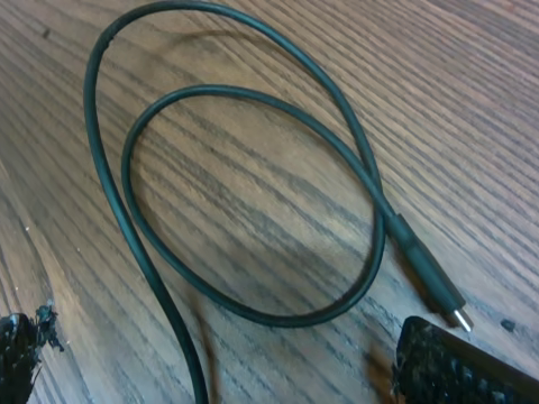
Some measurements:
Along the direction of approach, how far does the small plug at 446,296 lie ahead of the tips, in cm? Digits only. 2.3
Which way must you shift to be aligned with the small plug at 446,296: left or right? right
